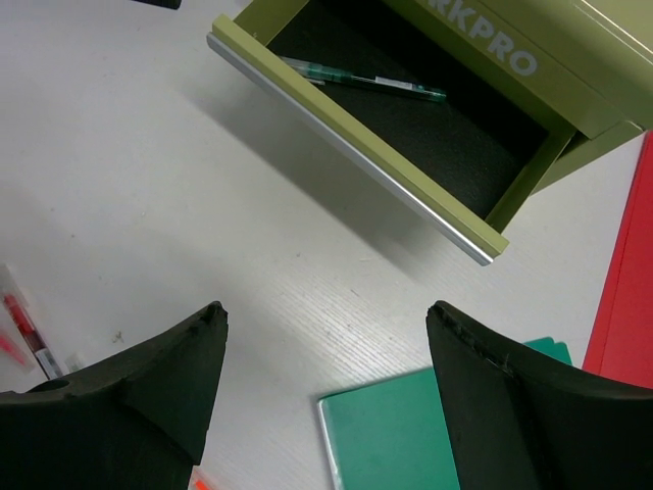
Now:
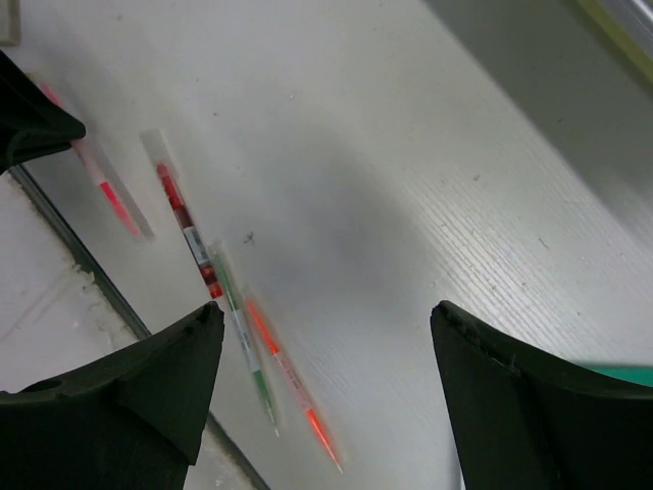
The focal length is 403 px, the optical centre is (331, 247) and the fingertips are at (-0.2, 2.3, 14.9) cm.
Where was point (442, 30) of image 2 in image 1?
[253, 155]
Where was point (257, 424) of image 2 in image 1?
out of view
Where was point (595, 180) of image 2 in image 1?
[377, 243]
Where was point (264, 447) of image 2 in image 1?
out of view
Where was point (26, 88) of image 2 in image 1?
out of view
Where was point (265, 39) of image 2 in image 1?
[113, 172]
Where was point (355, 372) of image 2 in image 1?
[234, 435]
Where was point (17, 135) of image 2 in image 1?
out of view
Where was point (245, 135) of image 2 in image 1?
[100, 252]
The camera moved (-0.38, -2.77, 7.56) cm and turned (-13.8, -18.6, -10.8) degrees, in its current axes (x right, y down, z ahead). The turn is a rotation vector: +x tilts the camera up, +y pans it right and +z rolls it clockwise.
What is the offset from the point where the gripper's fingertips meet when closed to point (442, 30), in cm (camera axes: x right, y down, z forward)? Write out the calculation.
In image 1: (253, 155)
Lens distortion: small
Without the rotation = (253, 155) rotated by (13.8, 18.6, 10.8) degrees = (414, 43)
Parallax in x = 414 − 442 = -28 px
Pixels from centre = 414 − 331 = 83 px
Depth = (focal length × move right − pixels from centre × move ahead) / parallax = (403 × (-0.38) − 83 × 7.56) / (-28) = (-153.14 − 627.48) / (-28) = -780.62 / (-28) = 27.9 cm
Right of the camera ≈ 7.8 cm
Down from the camera ≈ -15.3 cm
Offset = (right, down, depth) − fingertips = (7.8, -15.3, 27.9) − (-0.2, 2.3, 14.9) = (8.0, -17.6, 13.0) cm
If I closed now, would that point be between the fingertips? no
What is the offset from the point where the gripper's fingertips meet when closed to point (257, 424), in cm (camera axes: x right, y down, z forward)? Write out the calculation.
In image 1: out of view, so can't triangulate
Depth by eye ≈ 30.8 cm
Right of the camera = (x − centre x) × depth / focal length = (257 − 331) × 30.8 / 403 = -5.7 cm
Down from the camera = (y − centre y) × depth / focal length = (424 − 247) × 30.8 / 403 = 13.5 cm
Offset = (right, down, depth) − fingertips = (-5.7, 13.5, 30.8) − (-0.2, 2.3, 14.9) = (-5.5, 11.2, 15.9) cm
If I closed now, would that point be between the fingertips? no
